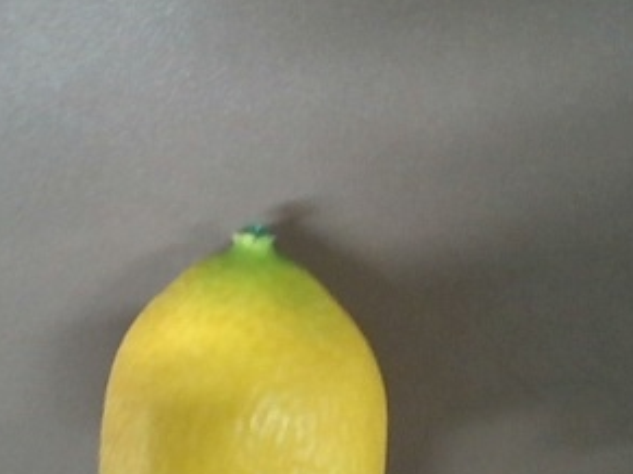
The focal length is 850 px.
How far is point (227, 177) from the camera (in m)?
0.20
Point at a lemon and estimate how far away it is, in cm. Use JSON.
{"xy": [246, 412], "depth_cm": 16.3}
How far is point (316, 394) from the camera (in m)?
0.17
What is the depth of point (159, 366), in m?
0.17
